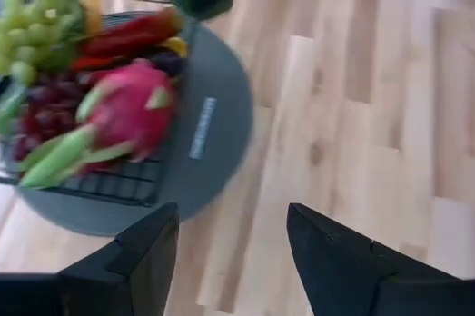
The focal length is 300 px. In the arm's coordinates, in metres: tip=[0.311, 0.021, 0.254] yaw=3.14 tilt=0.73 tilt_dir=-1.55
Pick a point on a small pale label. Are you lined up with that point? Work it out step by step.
Small pale label: pixel (196, 151)
Where the gripper would land, going straight down: (226, 263)
Error right in the image ~ -0.038 m
Error up in the image ~ 0.147 m
Image right, in the arm's axes = (cos(yaw), sin(yaw)) = (cos(3.14), sin(3.14)) = (-1.000, 0.002)
Image up, in the arm's axes = (-sin(yaw), cos(yaw)) = (-0.002, -1.000)
Move = error right * image right + error up * image up = -0.038 * (-1.000, 0.002) + 0.147 * (-0.002, -1.000) = (0.038, -0.147) m
New position = tip + move = (0.311, 0.021) + (0.038, -0.147) = (0.349, -0.126) m
Distance to move = sqrt(0.038**2 + (-0.147)**2) = 0.152 m
Lined up (within 0.02 m)? 0.152 >= 0.02, so no
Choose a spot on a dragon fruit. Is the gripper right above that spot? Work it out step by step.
Dragon fruit: pixel (125, 108)
Where the gripper would land, going straight down: (226, 263)
Error right in the image ~ -0.095 m
Error up in the image ~ 0.132 m
Image right, in the arm's axes = (cos(yaw), sin(yaw)) = (cos(3.14), sin(3.14)) = (-1.000, 0.002)
Image up, in the arm's axes = (-sin(yaw), cos(yaw)) = (-0.002, -1.000)
Move = error right * image right + error up * image up = -0.095 * (-1.000, 0.002) + 0.132 * (-0.002, -1.000) = (0.095, -0.132) m
New position = tip + move = (0.311, 0.021) + (0.095, -0.132) = (0.406, -0.111) m
Distance to move = sqrt(0.095**2 + (-0.132)**2) = 0.163 m
Lined up (within 0.02 m)? 0.163 >= 0.02, so no
